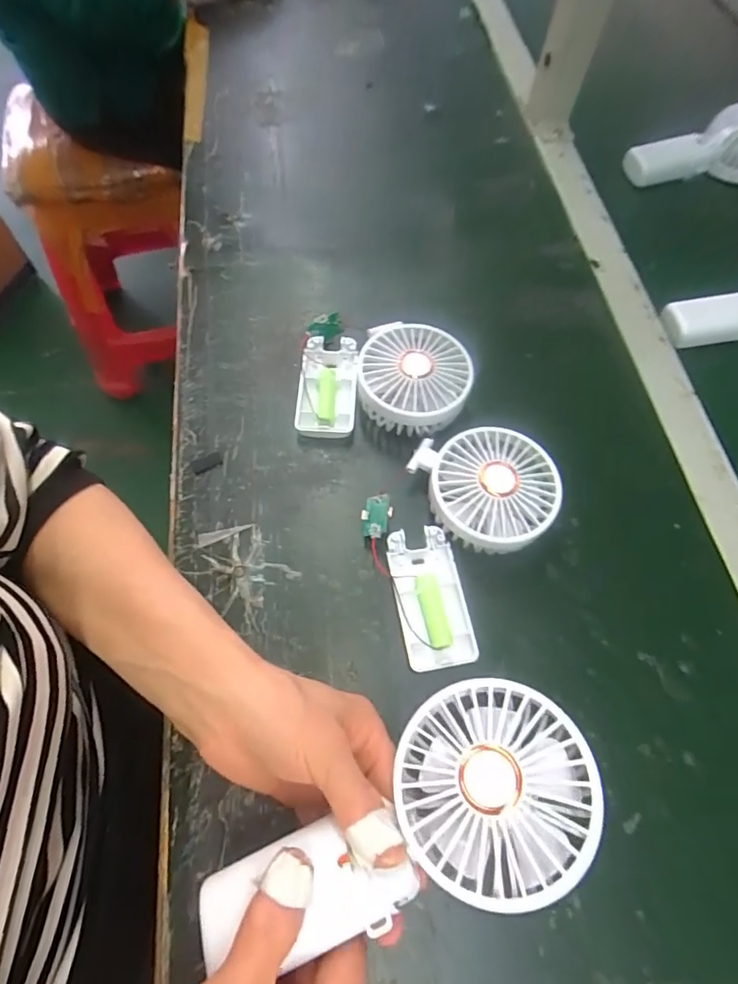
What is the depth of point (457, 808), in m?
0.21
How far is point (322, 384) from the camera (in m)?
0.40
